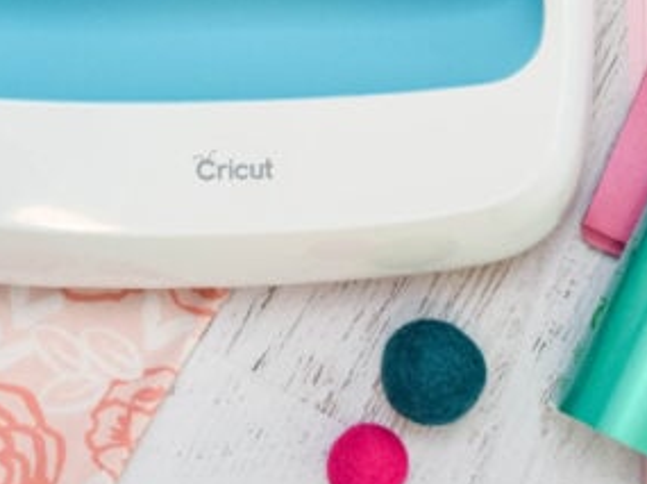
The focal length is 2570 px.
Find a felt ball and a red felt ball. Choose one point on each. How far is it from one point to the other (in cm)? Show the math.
Felt ball: at (432, 371), depth: about 87.3 cm
Red felt ball: at (366, 464), depth: about 87.8 cm
Offset in the image plane: about 3.9 cm
Depth offset = 87.8 - 87.3 = 0.5 cm
Distance = sqrt(offset in the image plane^2 + depth offset^2) = sqrt(3.9^2 + 0.5^2) = 3.9 cm
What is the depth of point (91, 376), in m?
0.896
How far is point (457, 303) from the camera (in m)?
0.904
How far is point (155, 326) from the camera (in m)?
0.899
